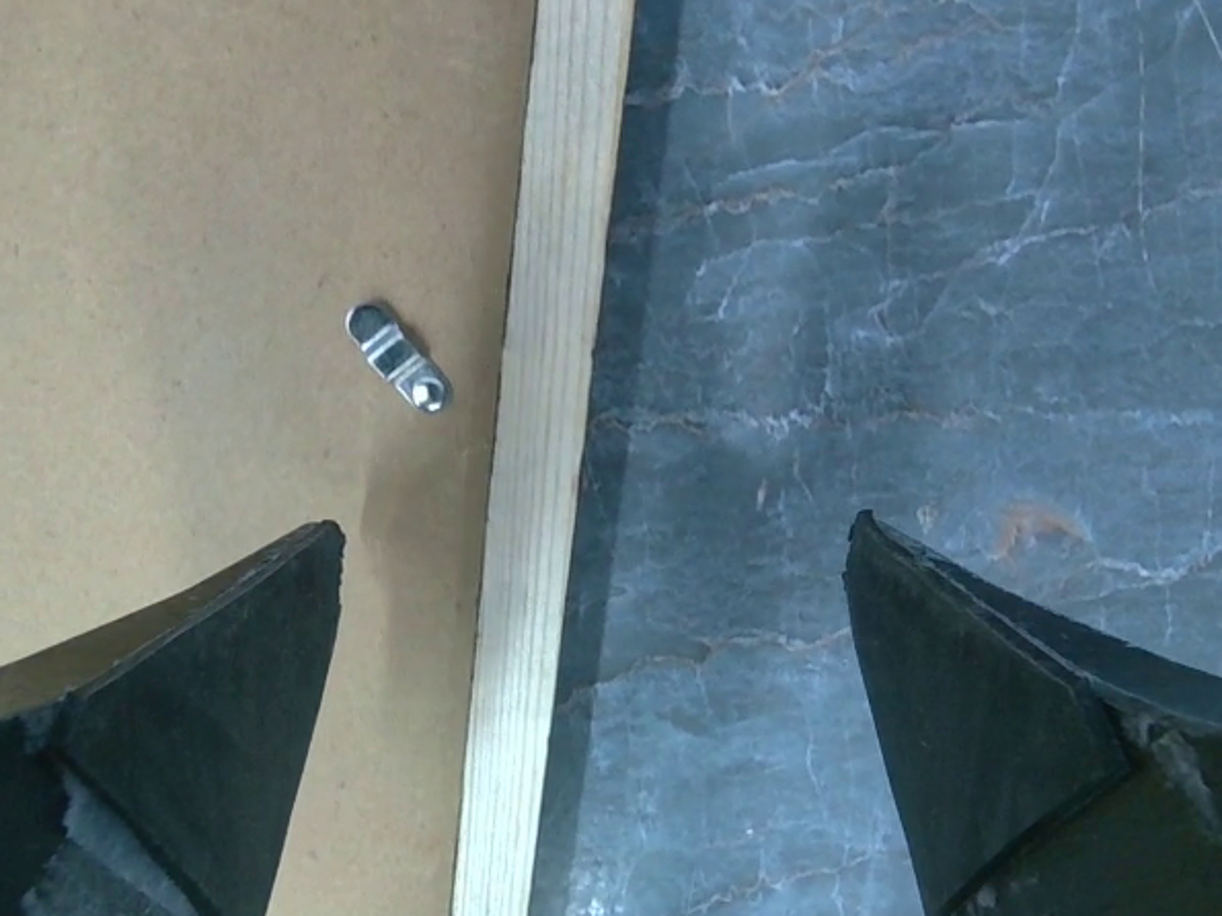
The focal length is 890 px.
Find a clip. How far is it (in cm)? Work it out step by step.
Location: (399, 356)
Edge pixels: (354, 307), (439, 409)
Apparent size = sqrt((439 - 354)**2 + (409 - 307)**2) = 133 px
True size ~ 2.4 cm
Distance from the camera = focal length * true size / apparent size = 890 * 2.4 / 133 = 16.1 cm
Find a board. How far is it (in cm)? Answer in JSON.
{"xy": [46, 253], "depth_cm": 15.5}
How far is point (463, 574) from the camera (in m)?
0.170
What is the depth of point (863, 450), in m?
0.171
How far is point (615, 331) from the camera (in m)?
0.165
